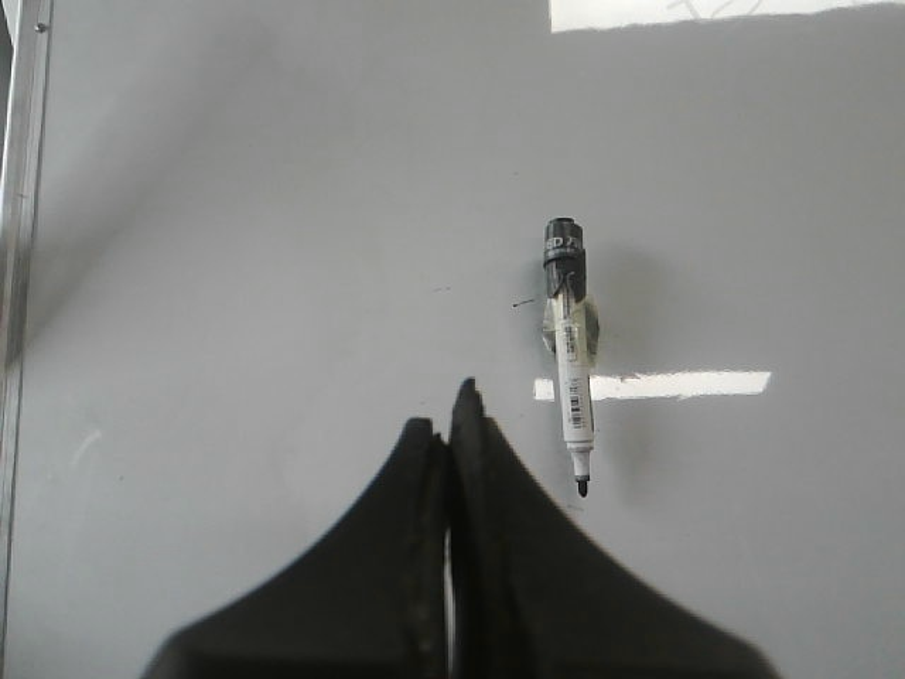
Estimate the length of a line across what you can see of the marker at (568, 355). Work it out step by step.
Real size ≈ 12.8 cm
Edges: (562, 218), (575, 476)
Size in the image = √((575 - 562)² + (476 - 218)²) = 258 px
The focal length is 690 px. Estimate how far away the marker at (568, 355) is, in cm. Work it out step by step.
Distance from the camera = focal length · real size / size in the image = 690 · 12.8 / 258 = 34.2 cm
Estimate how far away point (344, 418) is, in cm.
36.7
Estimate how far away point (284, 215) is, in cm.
39.0
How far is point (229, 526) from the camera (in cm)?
36.0
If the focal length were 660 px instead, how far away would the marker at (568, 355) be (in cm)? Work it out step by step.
Distance from the camera = focal length · real size / size in the image = 660 · 12.8 / 258 = 32.7 cm
